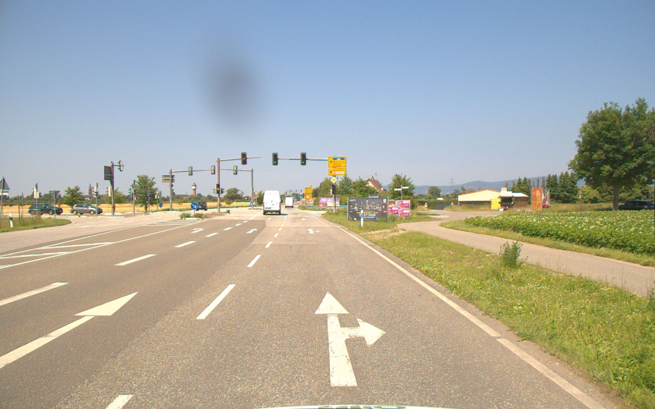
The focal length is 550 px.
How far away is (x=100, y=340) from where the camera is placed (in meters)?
6.10

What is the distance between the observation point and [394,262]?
1440cm

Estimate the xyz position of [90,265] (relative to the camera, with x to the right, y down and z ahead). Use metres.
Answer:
(-5.81, 1.48, 13.22)

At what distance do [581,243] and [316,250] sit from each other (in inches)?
434

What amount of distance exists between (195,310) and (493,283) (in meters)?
5.26

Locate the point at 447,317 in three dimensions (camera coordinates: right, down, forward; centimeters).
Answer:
(153, 148, 739)

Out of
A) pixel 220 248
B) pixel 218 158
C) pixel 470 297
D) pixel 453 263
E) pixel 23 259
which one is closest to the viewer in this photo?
pixel 470 297

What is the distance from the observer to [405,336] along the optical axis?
636cm

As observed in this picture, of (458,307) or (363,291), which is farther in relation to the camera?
(363,291)

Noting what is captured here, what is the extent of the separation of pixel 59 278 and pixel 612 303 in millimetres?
10034

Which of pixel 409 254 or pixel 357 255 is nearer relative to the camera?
pixel 409 254

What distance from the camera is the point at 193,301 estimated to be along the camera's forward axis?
8.61 m

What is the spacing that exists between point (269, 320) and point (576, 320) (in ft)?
12.2

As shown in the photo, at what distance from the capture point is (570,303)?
7.93 m

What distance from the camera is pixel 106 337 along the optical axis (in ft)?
20.4

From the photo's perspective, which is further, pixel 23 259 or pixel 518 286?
pixel 23 259

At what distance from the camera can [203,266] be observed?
13293 millimetres

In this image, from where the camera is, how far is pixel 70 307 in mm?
8143

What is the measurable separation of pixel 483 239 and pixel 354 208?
67.3 ft

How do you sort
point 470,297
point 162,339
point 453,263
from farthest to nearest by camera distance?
point 453,263 > point 470,297 > point 162,339

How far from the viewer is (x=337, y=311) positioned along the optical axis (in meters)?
7.83

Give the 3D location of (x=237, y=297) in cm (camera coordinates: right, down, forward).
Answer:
(-155, 150, 895)

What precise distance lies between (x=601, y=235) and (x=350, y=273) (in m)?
12.3
